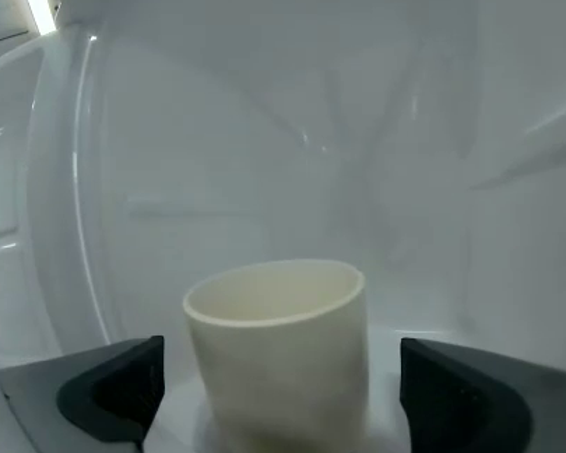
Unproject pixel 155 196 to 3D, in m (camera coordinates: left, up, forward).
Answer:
(0.107, 0.027, 0.164)

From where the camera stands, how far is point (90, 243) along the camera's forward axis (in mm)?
127

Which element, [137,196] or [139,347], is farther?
[137,196]

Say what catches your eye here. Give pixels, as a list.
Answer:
- cup [280, 358]

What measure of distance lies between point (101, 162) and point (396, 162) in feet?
0.809

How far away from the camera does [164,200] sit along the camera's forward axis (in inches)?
6.67

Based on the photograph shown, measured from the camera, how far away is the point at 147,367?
56 mm

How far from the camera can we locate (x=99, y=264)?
131mm

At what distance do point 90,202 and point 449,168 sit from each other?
0.295 metres

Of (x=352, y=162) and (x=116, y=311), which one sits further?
(x=352, y=162)

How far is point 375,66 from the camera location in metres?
0.179

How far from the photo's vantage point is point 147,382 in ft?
0.179

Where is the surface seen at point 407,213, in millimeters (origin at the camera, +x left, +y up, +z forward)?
(-113, 14, 179)

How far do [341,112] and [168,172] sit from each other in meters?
0.176

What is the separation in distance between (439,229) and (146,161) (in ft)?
0.858

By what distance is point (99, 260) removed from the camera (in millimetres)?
130

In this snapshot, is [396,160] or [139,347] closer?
[139,347]

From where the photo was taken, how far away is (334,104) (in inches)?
7.99
